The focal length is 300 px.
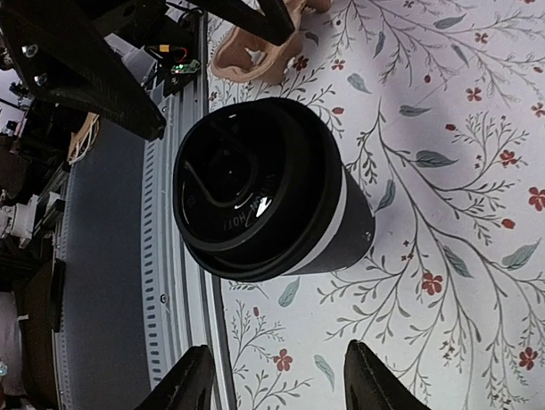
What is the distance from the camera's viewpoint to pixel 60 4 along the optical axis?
6.7 centimetres

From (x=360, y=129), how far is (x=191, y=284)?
226mm

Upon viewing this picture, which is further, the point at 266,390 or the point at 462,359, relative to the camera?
the point at 266,390

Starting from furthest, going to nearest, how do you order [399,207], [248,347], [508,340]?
[248,347] → [399,207] → [508,340]

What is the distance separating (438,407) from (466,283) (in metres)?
0.09

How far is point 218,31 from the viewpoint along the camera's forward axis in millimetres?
417

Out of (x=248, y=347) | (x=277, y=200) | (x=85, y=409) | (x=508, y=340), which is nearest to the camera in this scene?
(x=277, y=200)

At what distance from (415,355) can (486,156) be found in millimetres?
147

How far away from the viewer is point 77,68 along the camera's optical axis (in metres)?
0.08

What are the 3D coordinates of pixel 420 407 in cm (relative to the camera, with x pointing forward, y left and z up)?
(5.4, -3.4, -4.7)

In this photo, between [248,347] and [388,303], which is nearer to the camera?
[388,303]

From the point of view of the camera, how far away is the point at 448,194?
189mm

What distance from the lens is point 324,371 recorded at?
20.6cm

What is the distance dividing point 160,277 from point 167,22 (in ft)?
1.24

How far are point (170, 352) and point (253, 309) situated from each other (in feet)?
0.42

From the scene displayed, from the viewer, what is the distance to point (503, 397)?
0.13 metres

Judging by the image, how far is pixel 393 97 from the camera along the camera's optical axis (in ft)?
0.75

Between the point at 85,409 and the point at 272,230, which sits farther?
the point at 85,409

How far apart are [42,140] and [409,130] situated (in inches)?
146.50

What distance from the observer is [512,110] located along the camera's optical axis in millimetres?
170

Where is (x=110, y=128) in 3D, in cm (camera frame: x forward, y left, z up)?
(56.1, 34.0, 16.0)

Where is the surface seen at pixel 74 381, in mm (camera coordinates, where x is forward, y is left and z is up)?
(434, 384, -343)

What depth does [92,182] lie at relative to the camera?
1.781 feet
